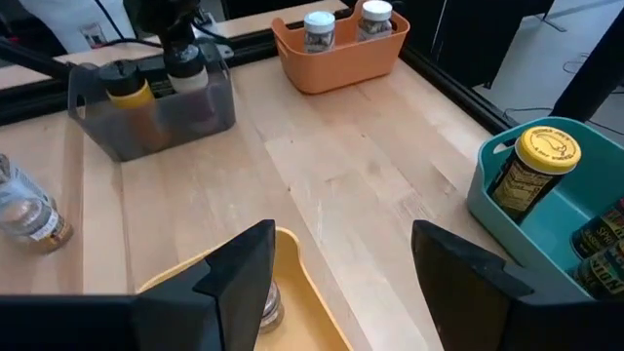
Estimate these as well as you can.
Query: What is the depth gap between the gripper fingertips and the teal bin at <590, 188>, along the approach direction only? Measure in centimetres. Digits only.
Result: 22.8
Query: The teal bin, relative to the gripper: left side or right side?
Result: right
Query: Based on the wrist camera, what up or down move of the end effector aligns it with the grey-lidded jar at <319, 20>? Measure in centimetres.
Result: up by 10.6
Query: State the lateral offset of the grey-lidded jar at <319, 20> with respect to the gripper tips. Measure in centimetres.
Result: left by 0.4
